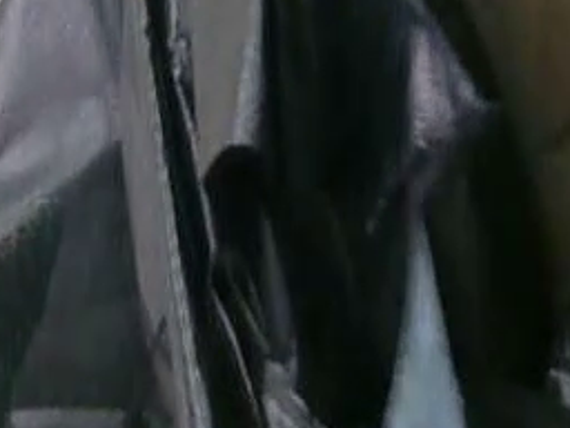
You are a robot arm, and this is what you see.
How far does the spot at pixel (43, 174) lie from the point of view of this shot in millimetres? Return JSON.
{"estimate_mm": 230}
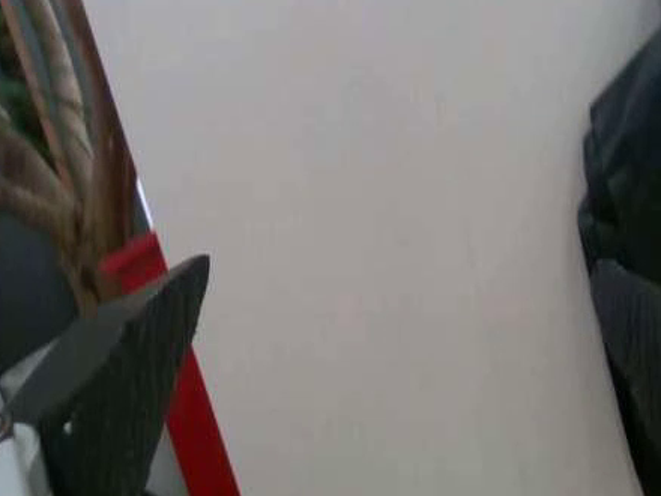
How far does the spot at pixel (196, 388) lie from the point of view of this shot in millimetres? Return JSON.
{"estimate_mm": 747}
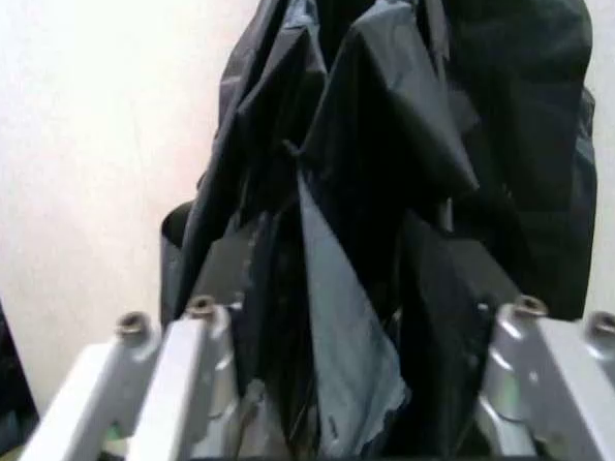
How far does the spot at pixel (208, 94) lie from the point of view of this shot in millimetres? Return JSON.
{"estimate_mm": 331}
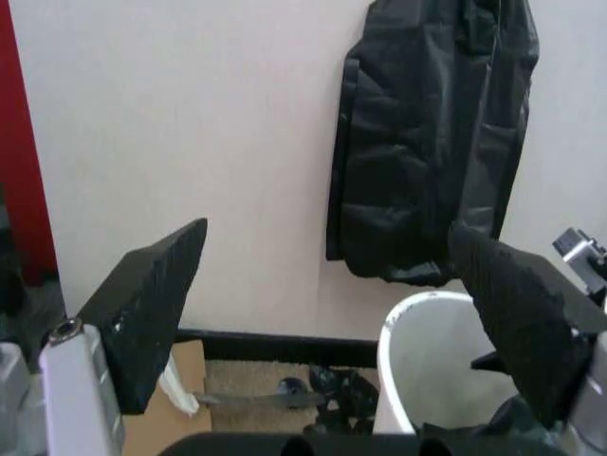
How far does the spot at pixel (569, 129) lie from the point of view of this shot in millimetres? Return JSON.
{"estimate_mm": 524}
